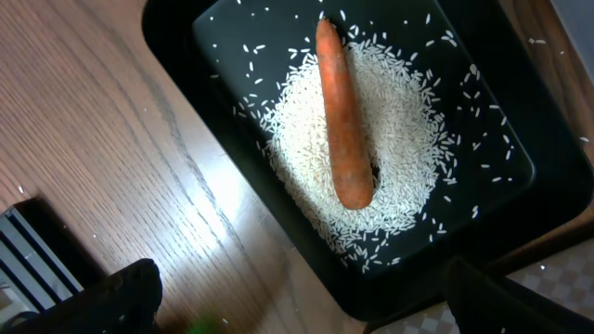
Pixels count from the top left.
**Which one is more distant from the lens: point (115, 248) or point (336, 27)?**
point (115, 248)

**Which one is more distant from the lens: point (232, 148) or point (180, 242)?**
point (180, 242)

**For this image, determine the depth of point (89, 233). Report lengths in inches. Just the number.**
10.7

